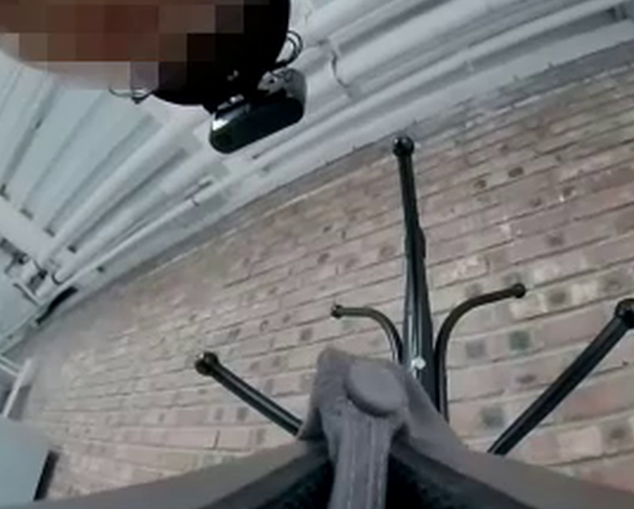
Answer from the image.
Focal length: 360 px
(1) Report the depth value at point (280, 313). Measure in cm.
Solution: The camera is 95.0 centimetres from point (280, 313).
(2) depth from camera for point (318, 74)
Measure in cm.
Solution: It's roughly 110.1 centimetres from the lens.
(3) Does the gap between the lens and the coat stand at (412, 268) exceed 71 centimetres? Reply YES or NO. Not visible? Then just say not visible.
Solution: NO.
